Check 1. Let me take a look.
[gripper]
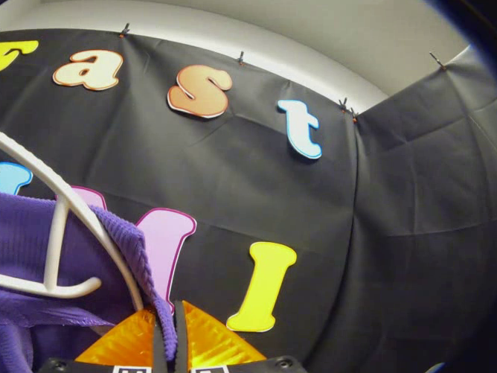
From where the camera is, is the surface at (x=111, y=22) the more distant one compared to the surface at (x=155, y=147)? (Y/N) Y
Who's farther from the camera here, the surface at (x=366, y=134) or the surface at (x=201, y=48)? the surface at (x=366, y=134)
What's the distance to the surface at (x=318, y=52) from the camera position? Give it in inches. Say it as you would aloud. seventy-five inches
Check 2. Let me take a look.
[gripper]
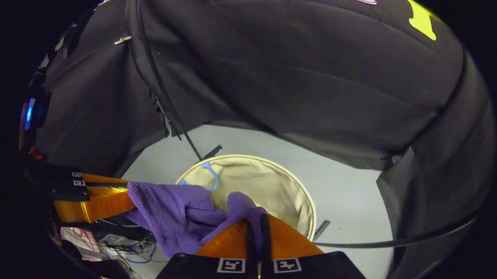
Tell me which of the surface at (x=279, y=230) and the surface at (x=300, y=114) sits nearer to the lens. the surface at (x=279, y=230)
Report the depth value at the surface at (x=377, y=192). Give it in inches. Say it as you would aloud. twenty-four inches
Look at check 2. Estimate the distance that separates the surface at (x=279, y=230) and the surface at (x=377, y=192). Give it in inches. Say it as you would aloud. thirty-five inches
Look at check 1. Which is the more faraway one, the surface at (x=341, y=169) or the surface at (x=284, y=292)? the surface at (x=341, y=169)
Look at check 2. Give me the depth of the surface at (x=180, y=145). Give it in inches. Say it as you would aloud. forty-three inches
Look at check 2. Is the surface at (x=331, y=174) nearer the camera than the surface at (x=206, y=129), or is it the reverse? the surface at (x=331, y=174)
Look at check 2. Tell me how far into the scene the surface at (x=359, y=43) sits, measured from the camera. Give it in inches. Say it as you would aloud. fifteen inches
